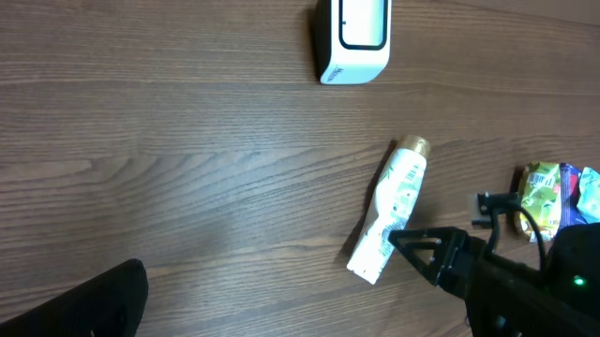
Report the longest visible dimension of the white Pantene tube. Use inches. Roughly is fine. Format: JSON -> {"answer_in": 8}
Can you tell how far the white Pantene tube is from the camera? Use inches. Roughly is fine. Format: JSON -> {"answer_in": 16}
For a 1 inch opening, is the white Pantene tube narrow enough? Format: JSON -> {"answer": false}
